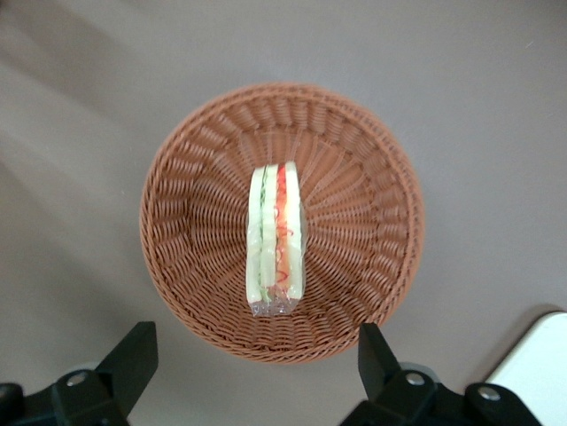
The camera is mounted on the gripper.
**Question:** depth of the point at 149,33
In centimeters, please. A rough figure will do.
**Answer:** 39 centimeters

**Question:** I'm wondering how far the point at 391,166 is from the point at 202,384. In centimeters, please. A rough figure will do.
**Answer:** 36 centimeters

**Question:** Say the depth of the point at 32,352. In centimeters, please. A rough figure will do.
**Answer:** 45 centimeters

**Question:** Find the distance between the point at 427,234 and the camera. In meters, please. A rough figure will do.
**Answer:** 0.40 meters

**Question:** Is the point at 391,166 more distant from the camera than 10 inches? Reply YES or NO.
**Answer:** YES

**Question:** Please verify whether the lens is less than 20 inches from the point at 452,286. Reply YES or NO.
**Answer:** YES

